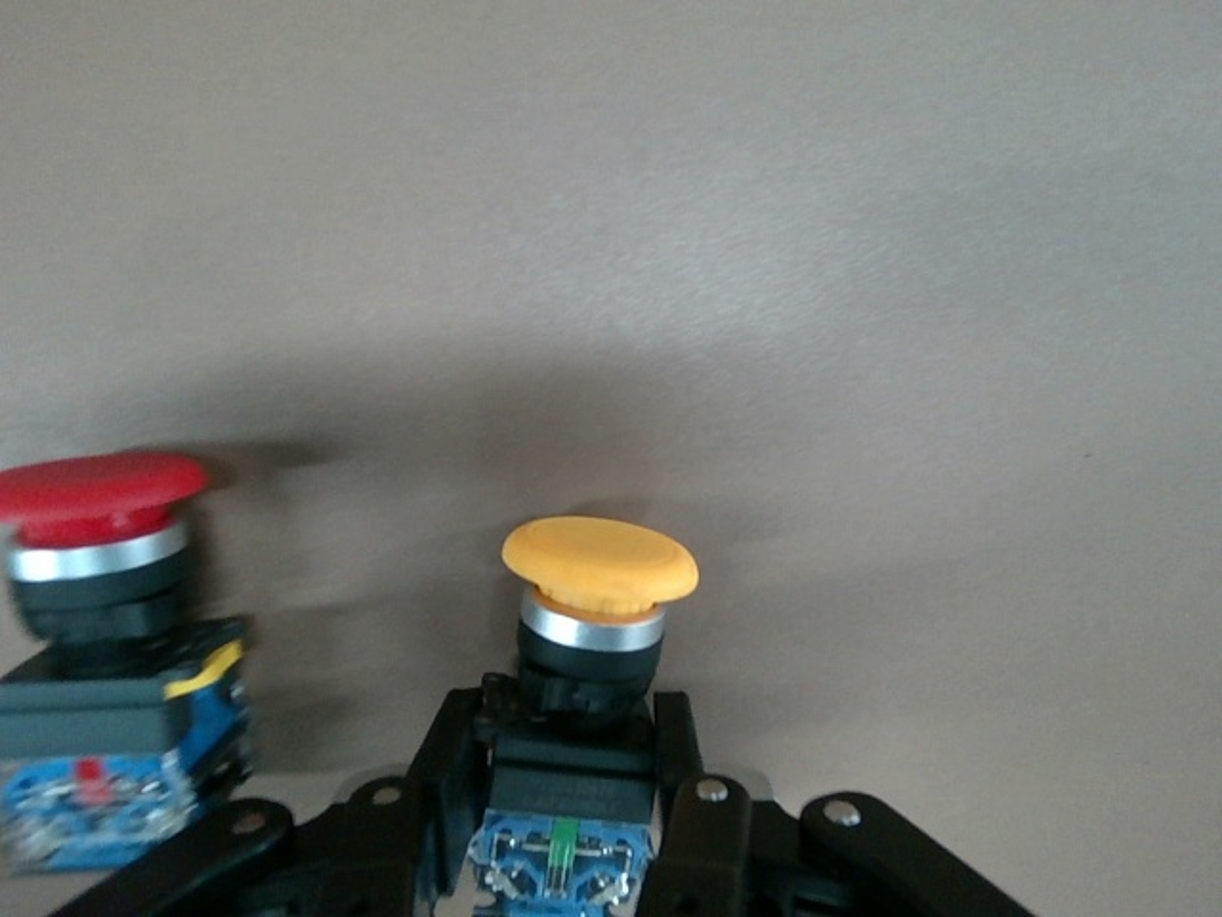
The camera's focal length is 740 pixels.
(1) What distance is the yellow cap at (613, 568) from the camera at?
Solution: I'd say 5.4 in.
